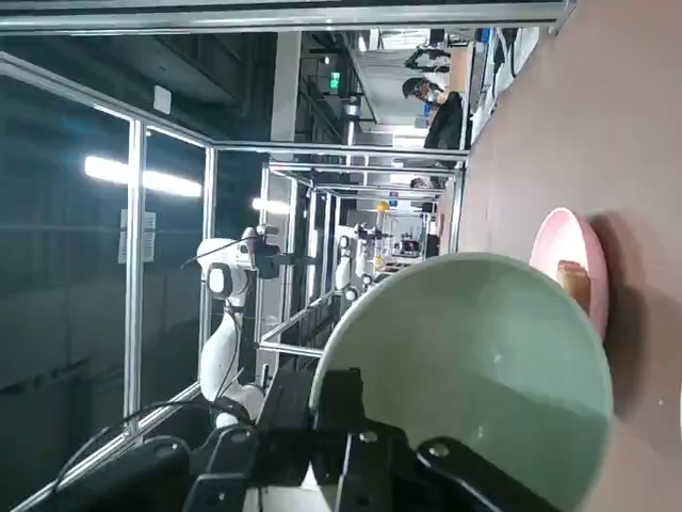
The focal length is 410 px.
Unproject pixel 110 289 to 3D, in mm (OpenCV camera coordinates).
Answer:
(-1808, 226, 3162)

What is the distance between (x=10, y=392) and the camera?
2514mm

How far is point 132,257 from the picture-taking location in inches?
57.56

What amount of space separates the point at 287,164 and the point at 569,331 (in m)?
2.611

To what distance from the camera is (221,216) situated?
426.5cm

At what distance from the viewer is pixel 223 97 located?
13.317 ft

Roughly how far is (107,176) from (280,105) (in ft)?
9.644

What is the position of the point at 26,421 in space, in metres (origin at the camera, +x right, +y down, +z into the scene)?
(-2.038, 1.034, 2.618)

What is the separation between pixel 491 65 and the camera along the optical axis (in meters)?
1.189

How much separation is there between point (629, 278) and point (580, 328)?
231 mm

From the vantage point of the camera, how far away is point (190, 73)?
3577 millimetres

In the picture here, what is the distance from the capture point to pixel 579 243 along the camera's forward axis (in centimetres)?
41.9

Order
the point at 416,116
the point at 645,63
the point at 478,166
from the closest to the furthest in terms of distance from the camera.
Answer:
the point at 645,63, the point at 478,166, the point at 416,116

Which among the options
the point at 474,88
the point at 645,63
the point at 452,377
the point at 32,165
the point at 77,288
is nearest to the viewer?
the point at 452,377

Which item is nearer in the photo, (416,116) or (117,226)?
(117,226)

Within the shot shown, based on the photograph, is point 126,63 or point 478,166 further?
point 126,63

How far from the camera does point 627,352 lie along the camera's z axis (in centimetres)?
32.2

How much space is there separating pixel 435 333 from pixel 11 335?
123.81 inches

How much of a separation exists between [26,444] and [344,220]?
136.75 inches

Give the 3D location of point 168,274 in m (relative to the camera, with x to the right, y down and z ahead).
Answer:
(-1.593, 0.130, 3.731)

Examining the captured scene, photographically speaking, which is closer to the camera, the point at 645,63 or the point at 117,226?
the point at 645,63

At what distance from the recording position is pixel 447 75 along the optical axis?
2978mm

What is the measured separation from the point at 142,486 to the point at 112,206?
3.529 metres
